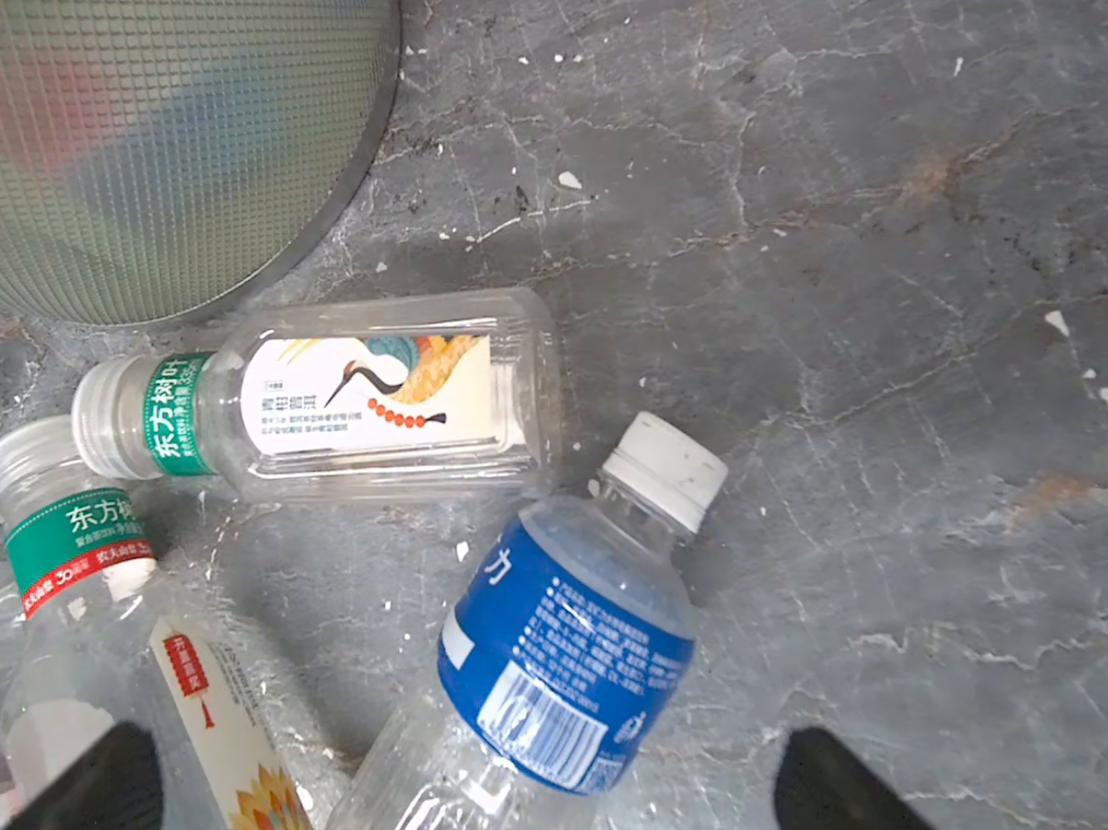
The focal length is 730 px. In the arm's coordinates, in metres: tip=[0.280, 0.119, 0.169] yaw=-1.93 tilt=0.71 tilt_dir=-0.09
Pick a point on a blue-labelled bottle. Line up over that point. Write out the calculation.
Blue-labelled bottle: at (558, 657)
Spot straight below the gripper: (549, 636)
Gap right in the picture ≈ 0.003 m
Gap up in the picture ≈ -0.004 m
Picture right, in the arm's axes = (cos(yaw), sin(yaw)) = (cos(-1.93), sin(-1.93)) = (-0.352, -0.936)
Picture up, in the arm's axes = (-sin(yaw), cos(yaw)) = (0.936, -0.352)
Move = gap right × picture right + gap up × picture up = 0.003 × (-0.352, -0.936) + (-0.004) × (0.936, -0.352) = (-0.005, -0.001) m
New position = tip + move = (0.280, 0.119) + (-0.005, -0.001) = (0.275, 0.118) m
Length of the move = √((-0.005)² + (-0.001)²) = 0.005 m
Lined up already (within 0.02 m)? 0.005 < 0.02, so yes
